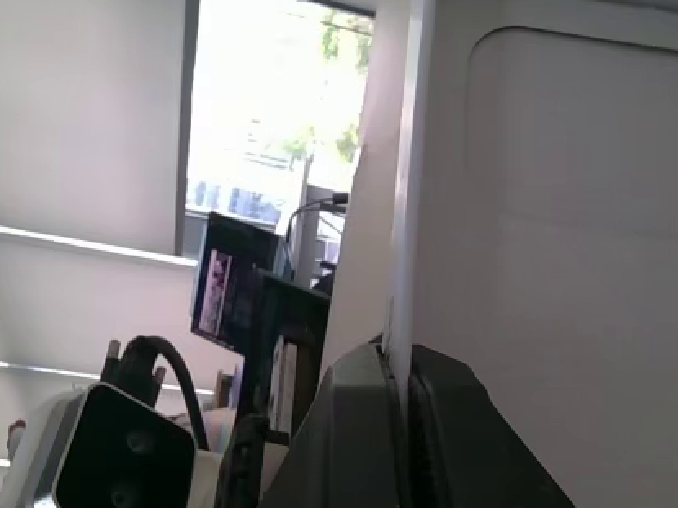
Which lies at a shorter distance from the camera: the spot at pixel (492, 472) or the spot at pixel (495, 188)? Answer in a sentence.
Pretty sure it's the spot at pixel (492, 472).
How far from the camera would you say the spot at pixel (520, 33) is? Tell me briefly.
Estimated at 6.8 inches.
Which has more distance from the camera: the spot at pixel (466, 454) or the spot at pixel (580, 293)? Answer in a sentence.
The spot at pixel (580, 293), it's more distant.
So how far away from us is the spot at pixel (433, 383) in this picture? Answer in a sentence.
The spot at pixel (433, 383) sits about 3.0 inches away.
How far do you reckon the spot at pixel (433, 383) is from the spot at pixel (580, 293)? Tell me briefly.
About 3.2 inches, straight-line.
At what distance from the camera does the spot at pixel (567, 74) appear? Tell me briefly.
6.7 inches or so.
